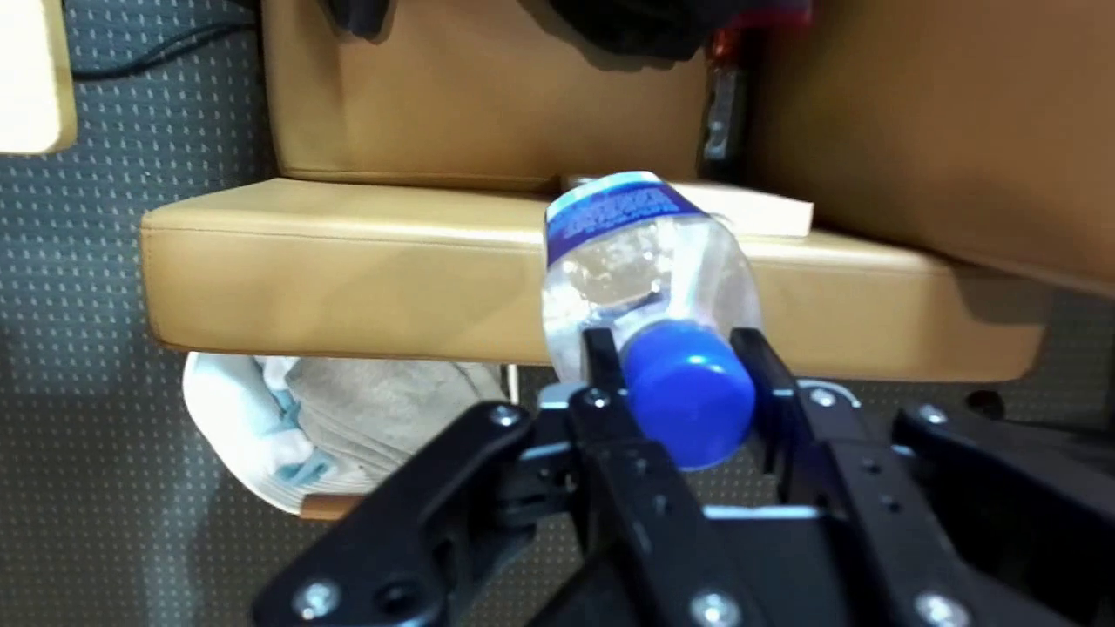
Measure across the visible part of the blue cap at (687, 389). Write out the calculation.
Real span ≈ 3.7 cm
Opposite edges: (644, 328), (732, 454)
Span in the image = √((732 - 644)² + (454 - 328)²) = 154 px
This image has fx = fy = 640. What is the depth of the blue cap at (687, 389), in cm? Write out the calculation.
Depth = focal length × real span / span in the image = 640 × 3.7 / 154 = 15.4 cm
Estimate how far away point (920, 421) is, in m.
0.12
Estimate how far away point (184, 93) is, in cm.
106.8
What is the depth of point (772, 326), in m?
0.46
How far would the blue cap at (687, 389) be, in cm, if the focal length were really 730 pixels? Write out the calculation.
Depth = focal length × real span / span in the image = 730 × 3.7 / 154 = 17.5 cm
